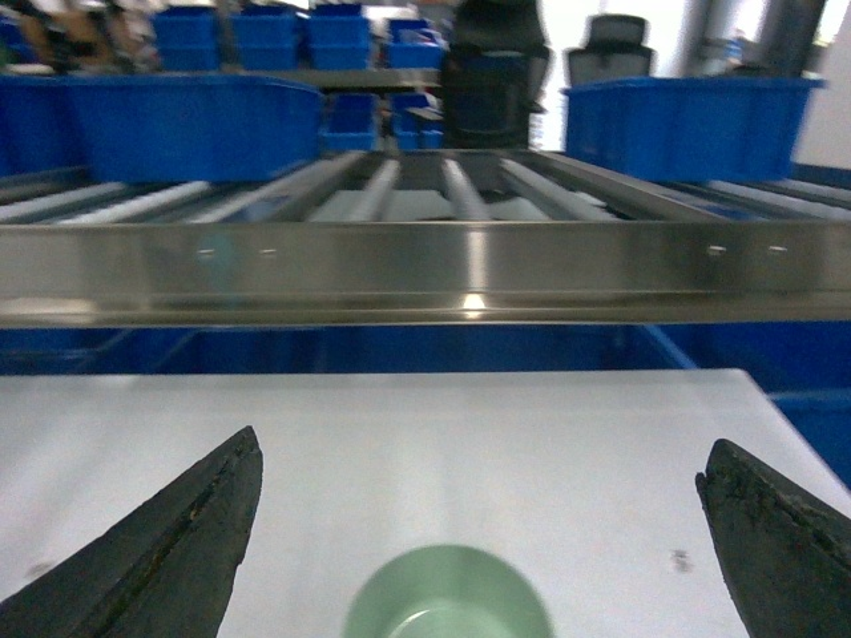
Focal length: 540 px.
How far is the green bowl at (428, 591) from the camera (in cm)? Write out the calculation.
Physical size ≈ 10.5 cm
Edge pixels: (361, 591), (533, 591)
Size in the image = 533 - 361 = 172 px
Distance from the camera = focal length * physical size / size in the image = 540 * 10.5 / 172 = 33.0 cm
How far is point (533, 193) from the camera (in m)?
0.971
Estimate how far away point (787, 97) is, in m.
0.955
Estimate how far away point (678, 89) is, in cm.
93.4
